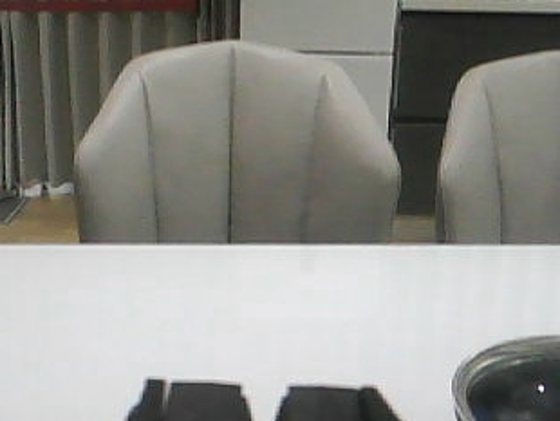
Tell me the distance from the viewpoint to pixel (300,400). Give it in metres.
0.102 m
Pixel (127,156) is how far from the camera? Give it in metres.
1.298 m
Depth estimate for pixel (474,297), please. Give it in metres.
0.798 m
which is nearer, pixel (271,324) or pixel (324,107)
pixel (271,324)
